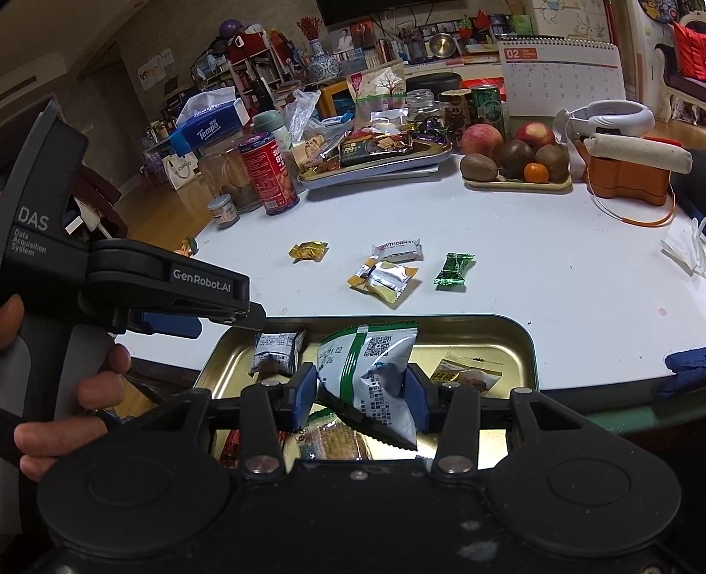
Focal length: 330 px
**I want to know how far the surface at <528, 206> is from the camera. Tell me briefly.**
Depth: 1.4 ft.

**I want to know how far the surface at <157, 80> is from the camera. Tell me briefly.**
Depth: 8.9 ft.

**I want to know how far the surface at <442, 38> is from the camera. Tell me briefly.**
Depth: 6.7 ft.

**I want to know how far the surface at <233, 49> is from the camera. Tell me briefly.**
Depth: 7.3 ft.

